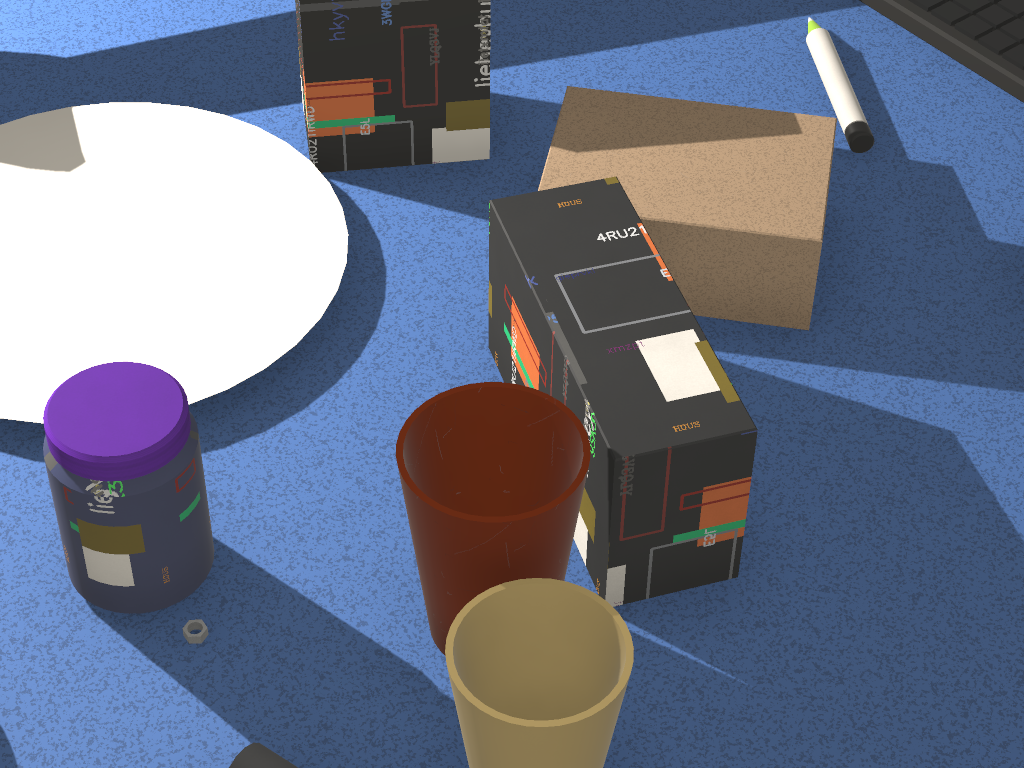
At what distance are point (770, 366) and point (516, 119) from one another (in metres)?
0.24

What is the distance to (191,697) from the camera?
35.16 inches

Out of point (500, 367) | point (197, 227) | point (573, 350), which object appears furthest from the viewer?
point (197, 227)

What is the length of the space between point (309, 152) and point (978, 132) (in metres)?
0.39

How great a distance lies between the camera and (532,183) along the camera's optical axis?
3.775 feet

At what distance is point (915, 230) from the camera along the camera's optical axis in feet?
3.69

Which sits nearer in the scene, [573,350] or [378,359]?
[573,350]

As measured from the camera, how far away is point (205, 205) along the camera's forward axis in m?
1.13

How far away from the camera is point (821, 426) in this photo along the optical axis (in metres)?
1.02

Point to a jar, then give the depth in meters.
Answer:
(128,487), 0.866 meters

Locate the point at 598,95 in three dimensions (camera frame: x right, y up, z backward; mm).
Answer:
(47, 155, -1108)

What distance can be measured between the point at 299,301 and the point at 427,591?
0.753ft

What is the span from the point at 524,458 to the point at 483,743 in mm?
143

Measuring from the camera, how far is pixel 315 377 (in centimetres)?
103.7

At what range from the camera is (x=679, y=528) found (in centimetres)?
90.7

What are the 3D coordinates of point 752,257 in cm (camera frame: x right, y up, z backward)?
(12.1, 6.4, -103.9)

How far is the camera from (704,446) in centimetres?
87.4

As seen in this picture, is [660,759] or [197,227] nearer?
[660,759]

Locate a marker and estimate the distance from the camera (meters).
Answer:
[839,89], 1.194 meters
